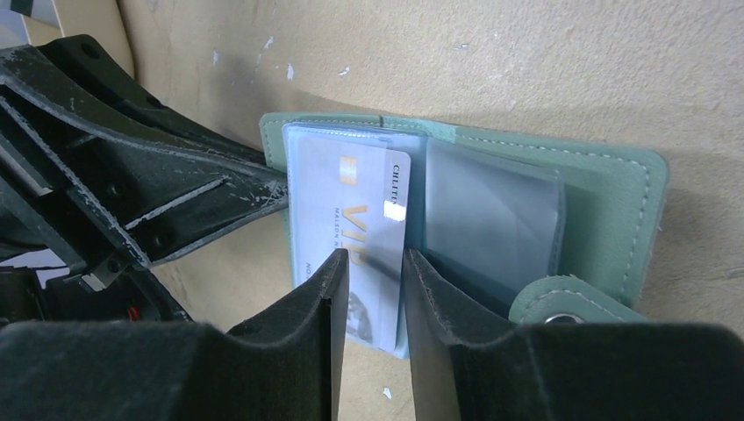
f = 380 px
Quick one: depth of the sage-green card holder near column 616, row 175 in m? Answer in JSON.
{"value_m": 0.098}
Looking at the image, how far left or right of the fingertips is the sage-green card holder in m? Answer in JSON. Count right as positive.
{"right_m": 0.063}
